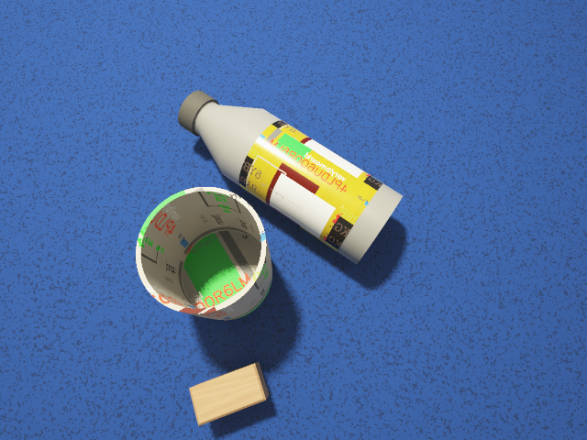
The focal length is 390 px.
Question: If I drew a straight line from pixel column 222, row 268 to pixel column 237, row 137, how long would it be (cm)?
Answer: 9.0 centimeters.

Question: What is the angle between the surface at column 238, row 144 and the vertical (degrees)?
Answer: 64°.

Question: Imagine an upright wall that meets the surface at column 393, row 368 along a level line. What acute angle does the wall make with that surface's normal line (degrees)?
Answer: 0°.

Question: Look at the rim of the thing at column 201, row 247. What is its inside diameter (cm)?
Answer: 6.2 centimeters.

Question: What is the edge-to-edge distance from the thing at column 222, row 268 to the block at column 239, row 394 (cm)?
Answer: 3.1 centimeters.

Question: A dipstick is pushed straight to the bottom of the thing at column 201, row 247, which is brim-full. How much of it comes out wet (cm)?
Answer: 7.4 centimeters.

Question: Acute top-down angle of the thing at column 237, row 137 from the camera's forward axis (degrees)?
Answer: 55°.

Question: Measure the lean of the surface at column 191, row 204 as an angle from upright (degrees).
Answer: 0°.

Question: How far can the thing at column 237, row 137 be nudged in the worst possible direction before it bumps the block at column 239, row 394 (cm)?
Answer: 8.7 centimeters.

